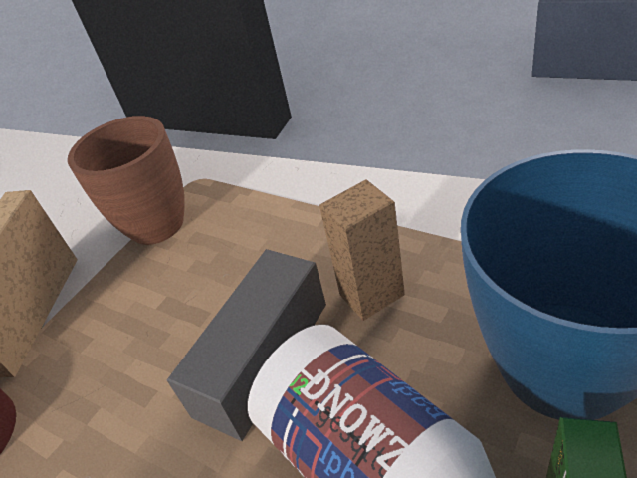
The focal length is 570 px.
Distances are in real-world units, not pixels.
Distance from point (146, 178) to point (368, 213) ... 140 mm
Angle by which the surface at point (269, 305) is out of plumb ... 90 deg
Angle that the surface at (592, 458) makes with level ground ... 0 deg
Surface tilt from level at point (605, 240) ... 79 deg
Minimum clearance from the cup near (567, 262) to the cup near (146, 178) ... 183 mm
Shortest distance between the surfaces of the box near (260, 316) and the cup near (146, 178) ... 83 mm
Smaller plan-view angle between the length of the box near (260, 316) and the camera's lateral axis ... 62 deg
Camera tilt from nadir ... 47 deg
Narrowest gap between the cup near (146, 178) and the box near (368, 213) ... 114 mm
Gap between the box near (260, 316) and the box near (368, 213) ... 9 mm
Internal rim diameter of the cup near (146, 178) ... 50 mm
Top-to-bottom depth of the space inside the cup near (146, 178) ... 56 mm
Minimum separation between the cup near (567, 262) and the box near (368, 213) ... 39 mm
